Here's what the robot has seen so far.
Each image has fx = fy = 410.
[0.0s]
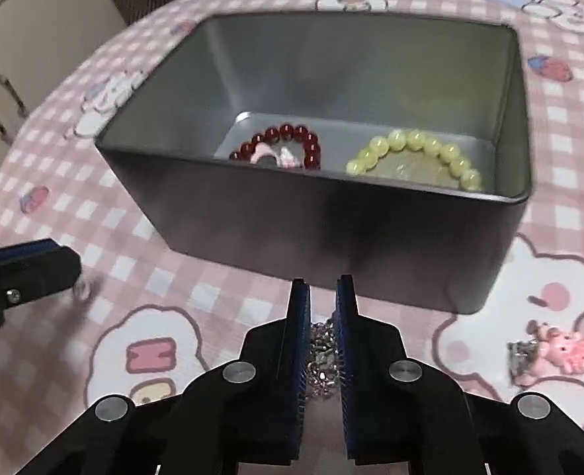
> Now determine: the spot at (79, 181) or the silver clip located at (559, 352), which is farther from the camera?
the spot at (79, 181)
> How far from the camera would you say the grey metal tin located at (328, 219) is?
around 11.9 centimetres
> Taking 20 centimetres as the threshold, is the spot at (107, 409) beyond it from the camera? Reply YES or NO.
NO
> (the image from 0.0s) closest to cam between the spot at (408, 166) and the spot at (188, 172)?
the spot at (188, 172)
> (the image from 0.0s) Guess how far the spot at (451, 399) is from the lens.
around 7.0 centimetres
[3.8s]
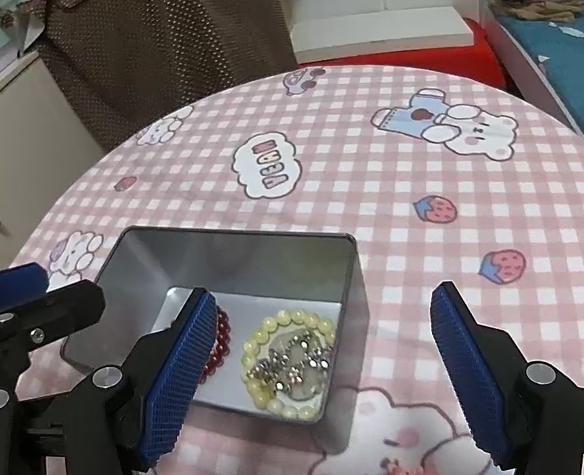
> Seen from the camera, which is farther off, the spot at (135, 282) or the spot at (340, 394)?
the spot at (135, 282)
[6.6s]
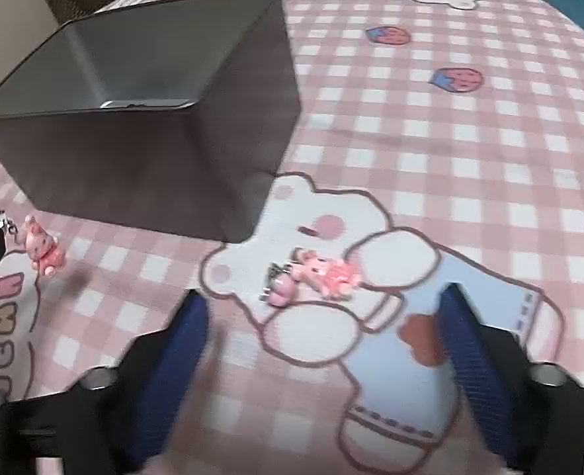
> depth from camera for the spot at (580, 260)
around 13.3 centimetres
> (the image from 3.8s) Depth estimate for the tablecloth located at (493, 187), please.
around 28.3 centimetres
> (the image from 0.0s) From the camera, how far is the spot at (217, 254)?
around 17.1 centimetres
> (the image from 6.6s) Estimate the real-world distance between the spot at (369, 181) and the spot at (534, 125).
around 9.7 centimetres
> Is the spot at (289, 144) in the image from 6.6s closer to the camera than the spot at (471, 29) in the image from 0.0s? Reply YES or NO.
NO
